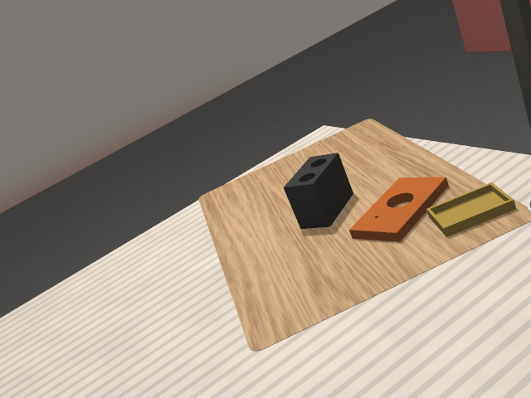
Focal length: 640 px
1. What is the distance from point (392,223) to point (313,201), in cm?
10.7
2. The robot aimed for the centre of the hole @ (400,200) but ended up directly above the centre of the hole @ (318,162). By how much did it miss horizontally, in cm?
10.7
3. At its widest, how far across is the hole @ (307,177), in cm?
2.1
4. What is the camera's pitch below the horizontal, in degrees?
22
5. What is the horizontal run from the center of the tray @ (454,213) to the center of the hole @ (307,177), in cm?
18.7
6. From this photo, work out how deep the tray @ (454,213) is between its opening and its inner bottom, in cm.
0.8
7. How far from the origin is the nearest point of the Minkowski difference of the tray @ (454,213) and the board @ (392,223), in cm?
0.9
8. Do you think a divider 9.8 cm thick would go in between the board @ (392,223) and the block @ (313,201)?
no
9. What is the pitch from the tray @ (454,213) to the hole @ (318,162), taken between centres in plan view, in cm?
19.4
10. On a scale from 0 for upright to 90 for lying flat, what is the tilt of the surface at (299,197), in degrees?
0
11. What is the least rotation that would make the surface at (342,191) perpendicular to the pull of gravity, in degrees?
90
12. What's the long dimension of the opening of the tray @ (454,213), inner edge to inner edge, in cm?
6.9
